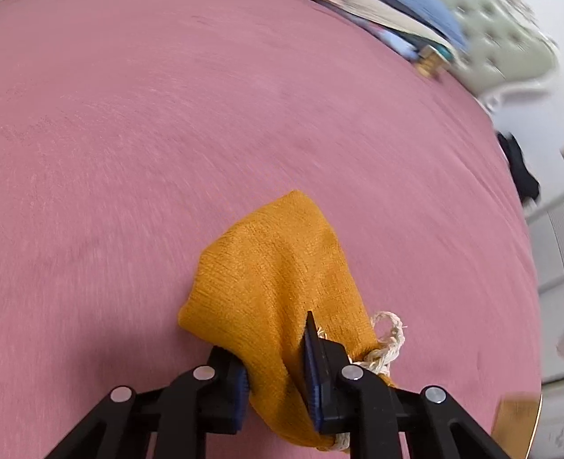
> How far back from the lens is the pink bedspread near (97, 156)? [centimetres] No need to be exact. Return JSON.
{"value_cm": 16}
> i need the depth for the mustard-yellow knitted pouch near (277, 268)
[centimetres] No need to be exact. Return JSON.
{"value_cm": 10}
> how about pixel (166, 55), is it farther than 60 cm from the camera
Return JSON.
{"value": false}
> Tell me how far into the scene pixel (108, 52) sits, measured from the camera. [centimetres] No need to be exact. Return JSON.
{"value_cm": 22}
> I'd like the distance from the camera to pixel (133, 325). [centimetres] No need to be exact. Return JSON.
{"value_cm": 13}
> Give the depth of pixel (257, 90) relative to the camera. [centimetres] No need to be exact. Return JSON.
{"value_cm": 27}
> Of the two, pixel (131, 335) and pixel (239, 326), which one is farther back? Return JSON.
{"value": "pixel (131, 335)"}
